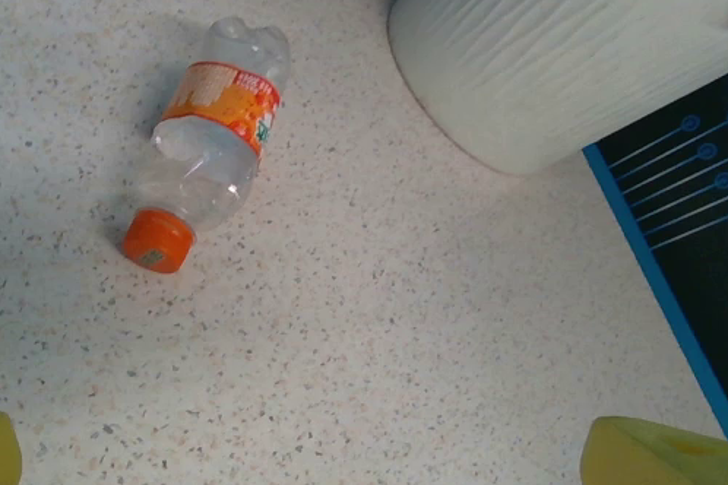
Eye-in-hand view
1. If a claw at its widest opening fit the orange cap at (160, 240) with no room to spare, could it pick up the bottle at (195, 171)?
no
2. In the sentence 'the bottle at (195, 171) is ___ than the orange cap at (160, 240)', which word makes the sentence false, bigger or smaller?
smaller
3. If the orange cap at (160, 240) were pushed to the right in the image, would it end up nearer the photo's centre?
yes
